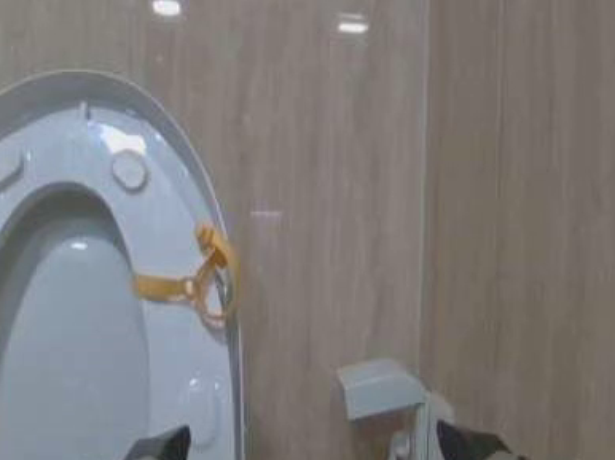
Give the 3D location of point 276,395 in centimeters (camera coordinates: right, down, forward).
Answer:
(-5.2, 20.0, 82.2)

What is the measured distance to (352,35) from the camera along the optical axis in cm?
85.3

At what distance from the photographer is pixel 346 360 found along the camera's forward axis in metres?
0.834

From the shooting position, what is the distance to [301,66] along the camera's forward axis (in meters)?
0.841

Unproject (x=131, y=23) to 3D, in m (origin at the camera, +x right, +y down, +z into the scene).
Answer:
(-0.277, -0.242, 0.818)

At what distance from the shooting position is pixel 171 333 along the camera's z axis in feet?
1.567

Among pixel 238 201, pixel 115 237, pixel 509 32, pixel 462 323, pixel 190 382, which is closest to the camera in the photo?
pixel 190 382

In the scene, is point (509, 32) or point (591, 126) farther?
point (509, 32)

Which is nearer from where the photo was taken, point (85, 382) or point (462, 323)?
point (85, 382)

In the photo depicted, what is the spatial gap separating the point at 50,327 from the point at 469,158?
20.95 inches

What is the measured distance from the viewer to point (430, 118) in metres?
0.838

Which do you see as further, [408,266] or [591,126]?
[408,266]

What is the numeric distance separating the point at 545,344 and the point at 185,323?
0.352 metres

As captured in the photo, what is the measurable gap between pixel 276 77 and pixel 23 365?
1.625 ft

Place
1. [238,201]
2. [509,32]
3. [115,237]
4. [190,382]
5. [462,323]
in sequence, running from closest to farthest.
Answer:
[190,382], [115,237], [509,32], [462,323], [238,201]

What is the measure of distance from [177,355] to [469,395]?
386 millimetres

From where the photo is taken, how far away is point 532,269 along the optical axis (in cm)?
54.0

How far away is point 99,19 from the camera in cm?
81.4

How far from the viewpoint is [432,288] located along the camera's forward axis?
2.614 ft

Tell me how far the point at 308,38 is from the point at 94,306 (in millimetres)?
483

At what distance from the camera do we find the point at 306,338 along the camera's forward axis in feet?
2.717

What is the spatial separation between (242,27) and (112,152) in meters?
0.370

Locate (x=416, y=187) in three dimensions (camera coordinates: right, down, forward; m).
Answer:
(0.175, -0.052, 0.852)
